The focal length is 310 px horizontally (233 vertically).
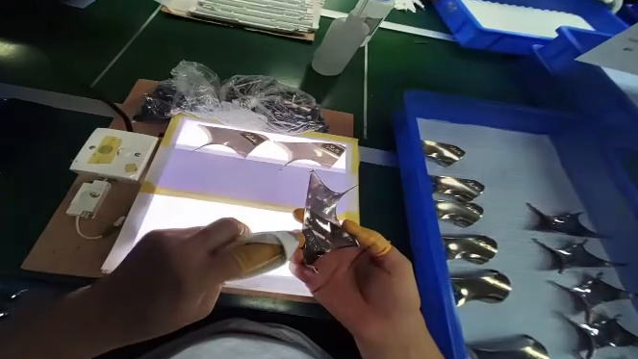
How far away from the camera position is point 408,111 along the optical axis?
0.533 meters

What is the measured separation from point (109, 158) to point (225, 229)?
0.244 meters

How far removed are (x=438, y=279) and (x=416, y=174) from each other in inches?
6.91

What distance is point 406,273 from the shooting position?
0.309 meters

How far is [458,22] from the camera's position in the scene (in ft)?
2.678

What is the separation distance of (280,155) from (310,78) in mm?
332

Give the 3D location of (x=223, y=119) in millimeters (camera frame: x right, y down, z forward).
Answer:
(-141, -117, 427)

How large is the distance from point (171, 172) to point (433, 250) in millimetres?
360

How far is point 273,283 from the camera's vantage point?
37.4 centimetres

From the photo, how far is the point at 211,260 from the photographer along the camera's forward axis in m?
0.225

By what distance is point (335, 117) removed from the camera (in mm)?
546

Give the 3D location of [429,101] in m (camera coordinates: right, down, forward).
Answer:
(0.186, -0.180, 0.548)

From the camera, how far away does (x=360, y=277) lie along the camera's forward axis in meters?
0.319

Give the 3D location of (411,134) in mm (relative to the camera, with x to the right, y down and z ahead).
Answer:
(144, -99, 517)

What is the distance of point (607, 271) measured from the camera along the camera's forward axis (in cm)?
58.7

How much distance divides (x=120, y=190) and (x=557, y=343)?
25.05 inches

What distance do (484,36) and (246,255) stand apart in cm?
88.0

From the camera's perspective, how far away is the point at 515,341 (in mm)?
488
